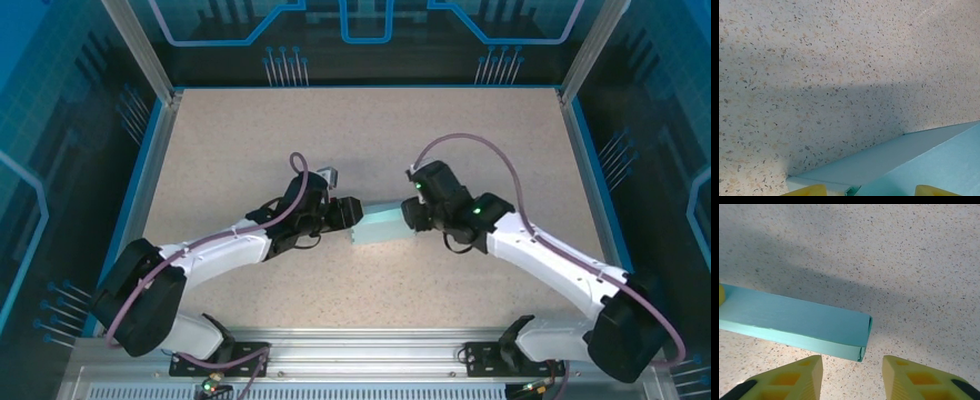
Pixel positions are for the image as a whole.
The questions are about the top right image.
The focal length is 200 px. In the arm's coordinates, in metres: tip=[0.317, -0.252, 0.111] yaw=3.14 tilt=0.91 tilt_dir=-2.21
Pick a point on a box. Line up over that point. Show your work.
Box: at (939, 158)
Where the gripper would land: (870, 195)
Offset right in the image ~ 0.048 m
Offset up in the image ~ 0.018 m
Image right, in the arm's axes = (cos(yaw), sin(yaw)) = (cos(3.14), sin(3.14)) = (-1.000, 0.002)
Image up, in the arm's axes = (-sin(yaw), cos(yaw)) = (-0.002, -1.000)
Move = offset right * image right + offset up * image up = 0.048 * (-1.000, 0.002) + 0.018 * (-0.002, -1.000) = (-0.048, -0.018) m
Goal = tip + move = (0.317, -0.252) + (-0.048, -0.018) = (0.269, -0.270) m
Distance to move = sqrt((-0.048)**2 + (-0.018)**2) = 0.051 m
Lined up to begin with (within 0.02 m)? 0.051 >= 0.02, so no
